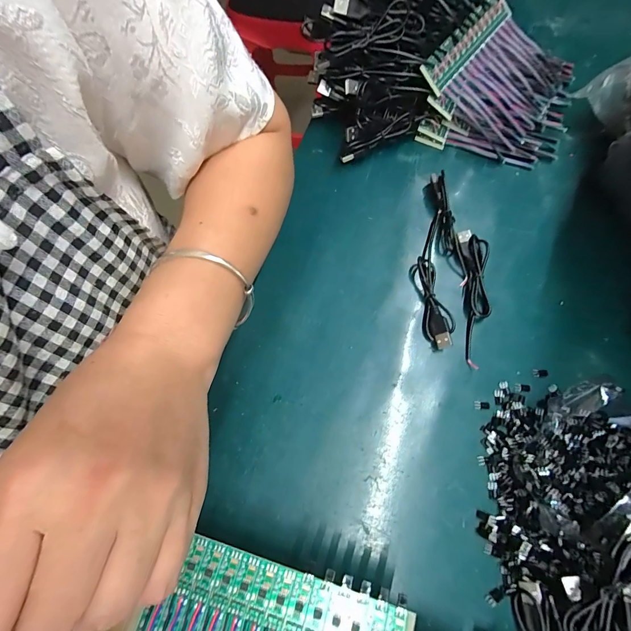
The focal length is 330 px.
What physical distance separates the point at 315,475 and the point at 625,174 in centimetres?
38.4

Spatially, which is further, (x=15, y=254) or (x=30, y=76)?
(x=15, y=254)

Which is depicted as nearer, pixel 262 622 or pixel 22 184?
pixel 22 184

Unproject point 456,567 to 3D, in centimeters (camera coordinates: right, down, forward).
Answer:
(10.4, 18.5, 24.1)

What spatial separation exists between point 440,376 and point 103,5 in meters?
0.308

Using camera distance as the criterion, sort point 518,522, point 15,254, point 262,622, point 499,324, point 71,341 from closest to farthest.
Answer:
point 15,254
point 71,341
point 262,622
point 518,522
point 499,324

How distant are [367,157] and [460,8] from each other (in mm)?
183

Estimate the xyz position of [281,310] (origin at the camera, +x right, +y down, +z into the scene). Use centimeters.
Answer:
(-3.1, -0.4, 30.5)

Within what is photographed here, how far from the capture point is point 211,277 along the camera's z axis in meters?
0.191

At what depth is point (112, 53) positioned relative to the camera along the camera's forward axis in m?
0.151

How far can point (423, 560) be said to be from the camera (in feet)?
0.793

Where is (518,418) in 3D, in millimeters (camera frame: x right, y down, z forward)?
(166, 85, 269)

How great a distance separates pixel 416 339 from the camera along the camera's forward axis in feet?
0.971

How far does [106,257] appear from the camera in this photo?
0.580ft

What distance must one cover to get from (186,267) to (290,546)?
21.3cm

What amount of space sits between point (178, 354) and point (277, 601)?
0.550ft

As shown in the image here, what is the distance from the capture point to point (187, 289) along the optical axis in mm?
183

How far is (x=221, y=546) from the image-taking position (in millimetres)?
213

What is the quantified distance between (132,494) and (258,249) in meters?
0.156

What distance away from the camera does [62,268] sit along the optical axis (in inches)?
6.32

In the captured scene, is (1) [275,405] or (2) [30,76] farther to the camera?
(1) [275,405]

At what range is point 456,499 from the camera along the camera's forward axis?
25.5cm

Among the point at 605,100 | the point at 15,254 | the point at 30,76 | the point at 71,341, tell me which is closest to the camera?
the point at 30,76
